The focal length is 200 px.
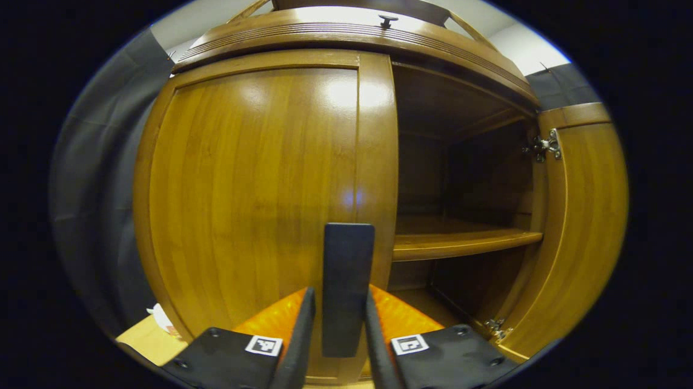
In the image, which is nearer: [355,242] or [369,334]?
[369,334]

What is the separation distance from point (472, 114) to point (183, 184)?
1.340 ft

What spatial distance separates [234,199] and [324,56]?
16.8 cm

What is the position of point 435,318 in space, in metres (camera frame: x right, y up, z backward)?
(0.229, -0.346, -0.350)

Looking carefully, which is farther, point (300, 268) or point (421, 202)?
point (421, 202)

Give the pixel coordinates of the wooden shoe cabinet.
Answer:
[349, 34]

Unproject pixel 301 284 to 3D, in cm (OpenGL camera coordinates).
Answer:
(-3.8, -8.8, -14.7)

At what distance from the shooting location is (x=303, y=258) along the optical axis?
14.7 centimetres

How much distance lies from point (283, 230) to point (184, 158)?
0.414ft

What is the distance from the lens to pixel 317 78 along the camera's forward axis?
0.461ft

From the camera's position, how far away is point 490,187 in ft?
1.014

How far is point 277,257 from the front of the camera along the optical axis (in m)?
0.146

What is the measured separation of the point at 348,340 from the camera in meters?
0.113

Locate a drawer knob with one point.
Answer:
(387, 21)

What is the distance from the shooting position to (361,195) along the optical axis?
0.148 meters

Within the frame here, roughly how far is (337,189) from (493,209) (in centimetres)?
32.9

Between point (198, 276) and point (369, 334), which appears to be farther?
point (198, 276)

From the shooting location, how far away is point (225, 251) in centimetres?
14.1

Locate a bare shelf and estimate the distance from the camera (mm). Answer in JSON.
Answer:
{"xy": [458, 239], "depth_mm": 190}

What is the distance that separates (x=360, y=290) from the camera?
0.386 feet

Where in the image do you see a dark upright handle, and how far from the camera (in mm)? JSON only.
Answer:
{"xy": [346, 265], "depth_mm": 119}
